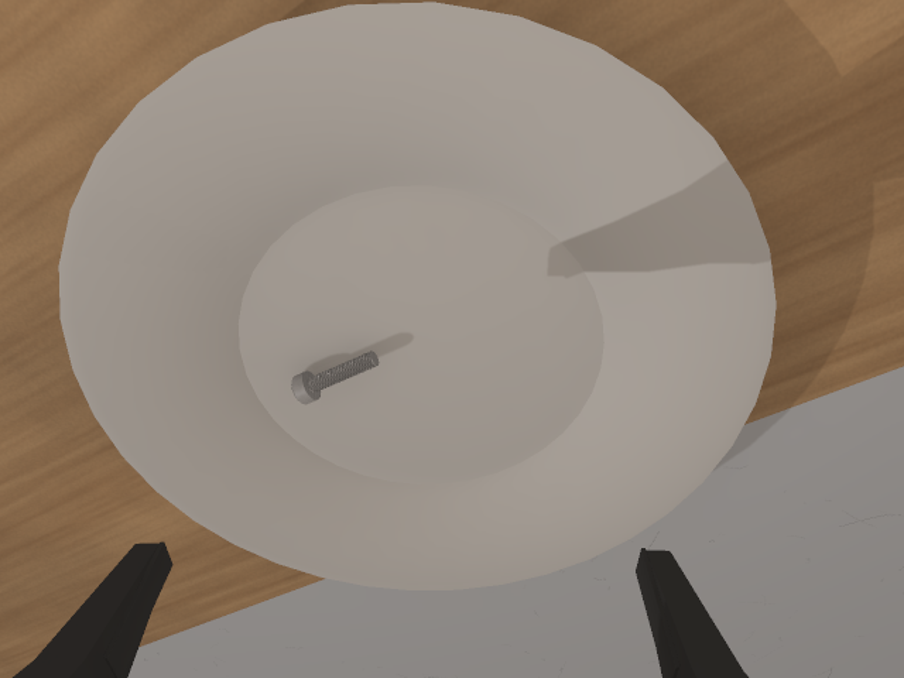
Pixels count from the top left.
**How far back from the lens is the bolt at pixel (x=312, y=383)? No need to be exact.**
Around 15 cm.

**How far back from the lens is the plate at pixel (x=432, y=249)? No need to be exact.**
Around 14 cm.

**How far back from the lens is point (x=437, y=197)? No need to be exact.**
Around 13 cm.

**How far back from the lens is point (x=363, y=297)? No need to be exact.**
Around 14 cm.

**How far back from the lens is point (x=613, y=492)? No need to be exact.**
Around 17 cm.

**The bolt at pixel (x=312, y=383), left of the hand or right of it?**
Left.

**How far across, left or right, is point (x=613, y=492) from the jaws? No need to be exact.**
Right: 5 cm.

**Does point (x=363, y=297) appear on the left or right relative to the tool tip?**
Left.

